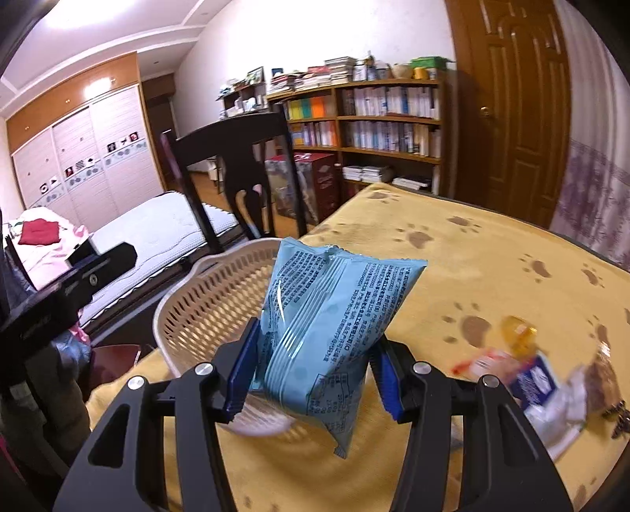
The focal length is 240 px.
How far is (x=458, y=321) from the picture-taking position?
23.2 cm

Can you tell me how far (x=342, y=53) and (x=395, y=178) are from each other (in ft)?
3.773

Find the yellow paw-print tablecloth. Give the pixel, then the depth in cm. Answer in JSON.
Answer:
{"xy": [492, 276], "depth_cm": 27.0}

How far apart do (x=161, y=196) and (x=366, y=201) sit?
2.452 meters

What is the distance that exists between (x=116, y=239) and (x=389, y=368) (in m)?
2.089

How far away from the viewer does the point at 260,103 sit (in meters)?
2.287

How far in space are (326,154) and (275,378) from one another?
1941mm

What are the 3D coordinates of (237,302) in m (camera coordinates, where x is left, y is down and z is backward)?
(0.083, 0.046, -0.253)

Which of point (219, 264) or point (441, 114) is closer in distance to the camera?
point (219, 264)

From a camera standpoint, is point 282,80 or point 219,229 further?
point 282,80

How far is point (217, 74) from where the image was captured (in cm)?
256.2

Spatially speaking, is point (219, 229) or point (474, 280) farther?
point (219, 229)

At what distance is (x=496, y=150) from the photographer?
112.1cm

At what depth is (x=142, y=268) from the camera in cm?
105.7

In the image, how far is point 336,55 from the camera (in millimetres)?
1456

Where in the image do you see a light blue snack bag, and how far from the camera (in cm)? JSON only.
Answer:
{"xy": [331, 327], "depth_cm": 9.2}

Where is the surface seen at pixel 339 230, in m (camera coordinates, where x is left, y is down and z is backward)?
(-0.041, -0.046, -0.377)

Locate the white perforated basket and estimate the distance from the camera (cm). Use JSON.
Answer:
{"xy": [213, 299], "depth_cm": 23.1}

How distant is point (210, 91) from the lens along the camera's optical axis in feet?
9.475

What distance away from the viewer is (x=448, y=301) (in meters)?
0.256
